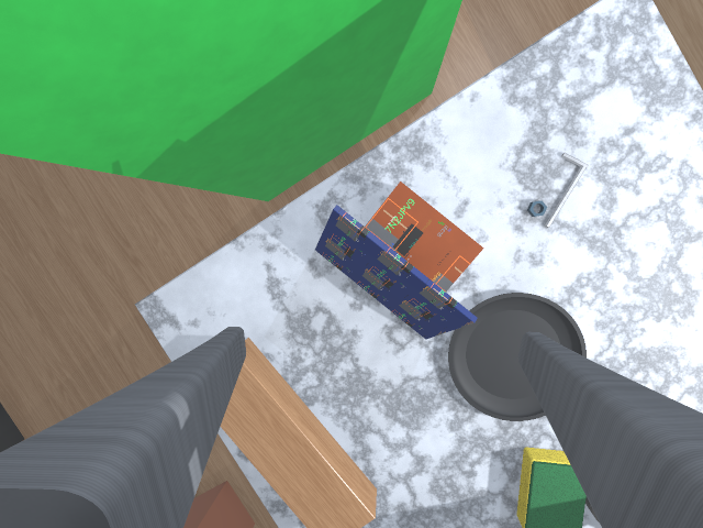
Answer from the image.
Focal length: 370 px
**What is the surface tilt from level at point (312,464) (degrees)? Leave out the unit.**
0

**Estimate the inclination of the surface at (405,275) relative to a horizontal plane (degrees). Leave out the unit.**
55

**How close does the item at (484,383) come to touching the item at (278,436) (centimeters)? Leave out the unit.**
16.1

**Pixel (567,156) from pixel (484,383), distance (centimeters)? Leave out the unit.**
26.9

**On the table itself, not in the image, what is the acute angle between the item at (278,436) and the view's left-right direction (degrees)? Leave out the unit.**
50

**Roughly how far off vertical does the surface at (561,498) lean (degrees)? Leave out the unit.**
90

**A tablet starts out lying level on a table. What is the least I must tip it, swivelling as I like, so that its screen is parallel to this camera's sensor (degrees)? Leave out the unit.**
9

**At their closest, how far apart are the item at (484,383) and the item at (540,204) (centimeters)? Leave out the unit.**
8.4

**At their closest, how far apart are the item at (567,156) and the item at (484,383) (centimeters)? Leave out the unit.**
7.5

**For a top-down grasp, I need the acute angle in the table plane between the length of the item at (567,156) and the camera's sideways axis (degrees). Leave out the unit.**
62

